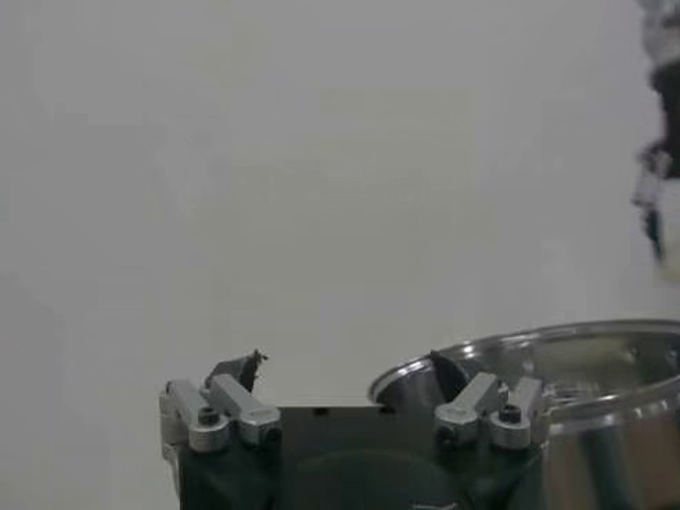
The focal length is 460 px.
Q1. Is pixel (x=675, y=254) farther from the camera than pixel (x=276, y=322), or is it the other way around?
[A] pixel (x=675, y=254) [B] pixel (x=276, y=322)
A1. [B]

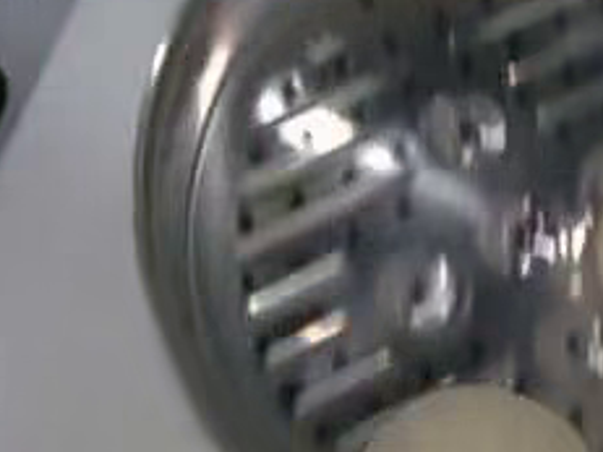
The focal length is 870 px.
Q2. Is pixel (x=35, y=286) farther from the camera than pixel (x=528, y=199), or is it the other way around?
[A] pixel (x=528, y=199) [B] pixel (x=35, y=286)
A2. [B]

